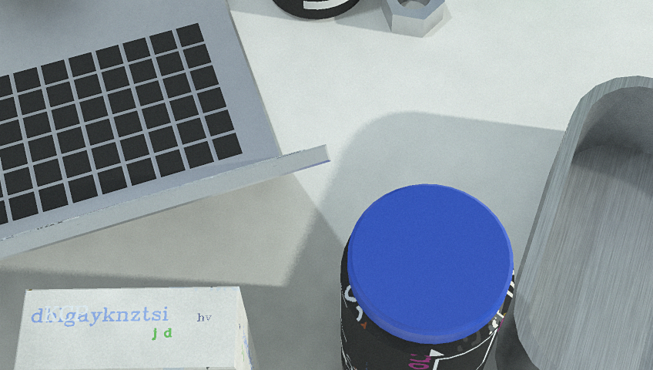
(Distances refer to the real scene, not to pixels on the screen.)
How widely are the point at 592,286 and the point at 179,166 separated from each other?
26.8 centimetres

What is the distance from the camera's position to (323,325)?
56.9 centimetres

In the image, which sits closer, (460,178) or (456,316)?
(456,316)

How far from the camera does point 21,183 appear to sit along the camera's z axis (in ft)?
1.983

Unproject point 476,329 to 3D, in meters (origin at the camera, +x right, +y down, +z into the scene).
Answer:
(0.066, 0.064, 0.421)

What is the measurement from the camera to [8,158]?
61.3cm

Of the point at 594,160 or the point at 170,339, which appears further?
the point at 594,160

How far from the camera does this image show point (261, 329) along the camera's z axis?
569 mm

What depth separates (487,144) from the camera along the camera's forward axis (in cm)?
62.8

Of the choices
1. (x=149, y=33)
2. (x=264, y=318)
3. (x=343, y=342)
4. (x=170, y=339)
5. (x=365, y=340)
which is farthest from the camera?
(x=149, y=33)

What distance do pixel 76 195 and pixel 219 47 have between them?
5.60 inches

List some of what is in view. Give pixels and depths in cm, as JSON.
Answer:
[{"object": "jar", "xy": [424, 282], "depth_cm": 42.2}]

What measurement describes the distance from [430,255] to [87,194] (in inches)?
10.37

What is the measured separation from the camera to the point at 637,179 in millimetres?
610

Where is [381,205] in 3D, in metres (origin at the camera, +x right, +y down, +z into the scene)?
(0.026, 0.009, 0.440)

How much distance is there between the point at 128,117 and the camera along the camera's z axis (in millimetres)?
627

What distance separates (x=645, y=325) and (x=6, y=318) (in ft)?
1.256

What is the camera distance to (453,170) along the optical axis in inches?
24.35
